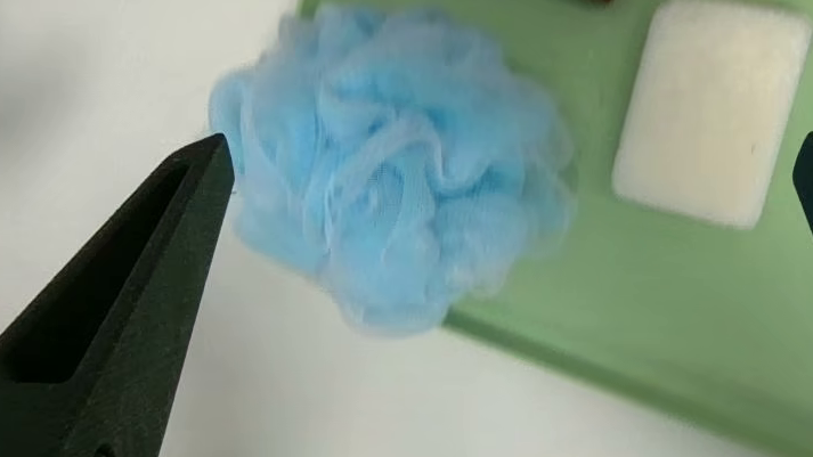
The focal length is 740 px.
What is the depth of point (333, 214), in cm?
26.5
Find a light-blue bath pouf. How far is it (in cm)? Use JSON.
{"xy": [398, 143], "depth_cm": 25.6}
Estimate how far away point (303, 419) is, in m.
0.398
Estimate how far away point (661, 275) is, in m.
0.322
